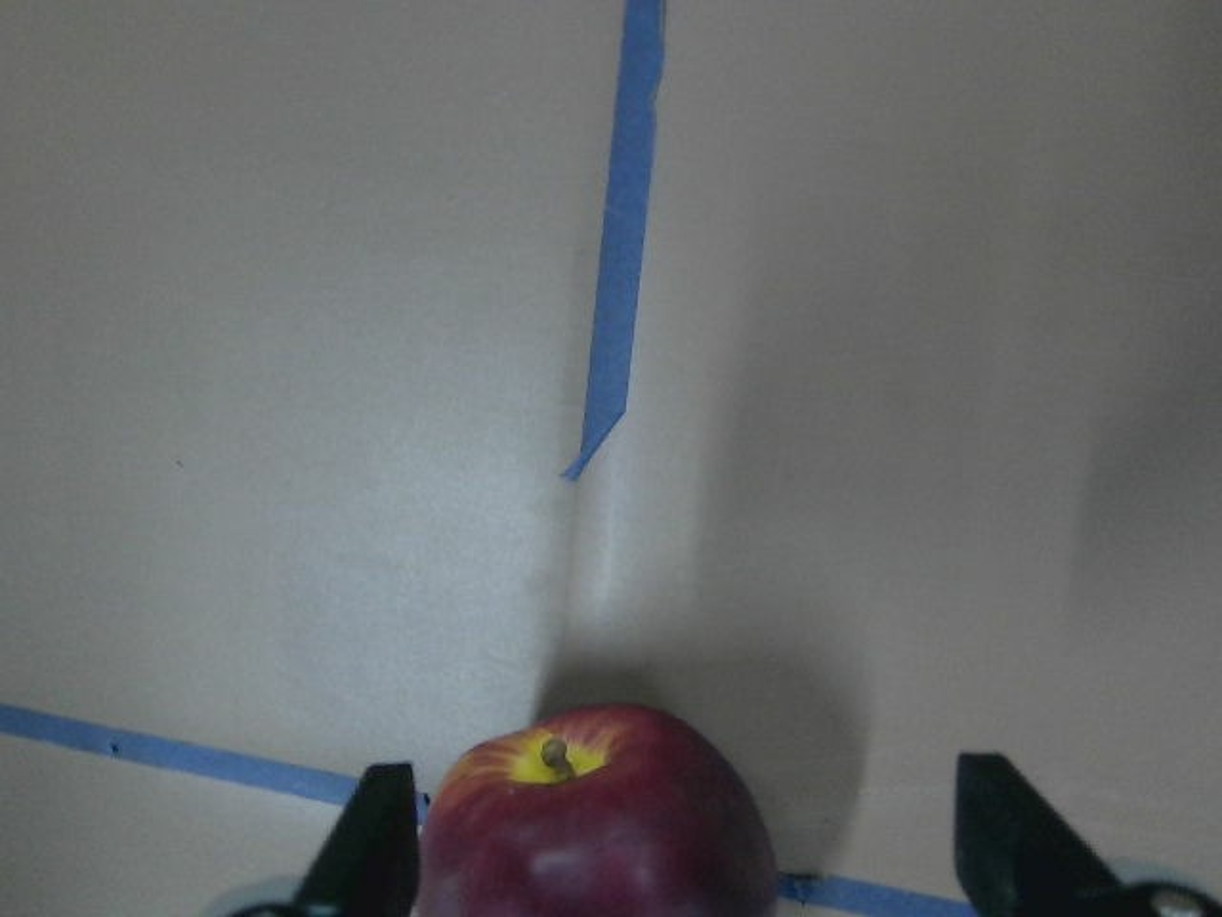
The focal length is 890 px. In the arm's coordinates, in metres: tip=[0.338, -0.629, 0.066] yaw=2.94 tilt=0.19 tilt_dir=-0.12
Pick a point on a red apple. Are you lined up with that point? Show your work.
Red apple: pixel (604, 810)
Spot straight below the gripper: (710, 658)
Gap right in the image ≈ -0.016 m
Gap up in the image ≈ -0.015 m
Image right, in the arm's axes = (cos(yaw), sin(yaw)) = (cos(2.94), sin(2.94)) = (-0.980, 0.200)
Image up, in the arm's axes = (-sin(yaw), cos(yaw)) = (-0.200, -0.980)
Move = gap right × image right + gap up × image up = -0.016 × (-0.980, 0.200) + (-0.015) × (-0.200, -0.980) = (0.019, 0.011) m
Target = tip + move = (0.338, -0.629) + (0.019, 0.011) = (0.357, -0.618) m
Distance to move = √(0.019² + 0.011²) = 0.022 m
Lined up (within 0.02 m)? 0.022 ≥ 0.02, so no
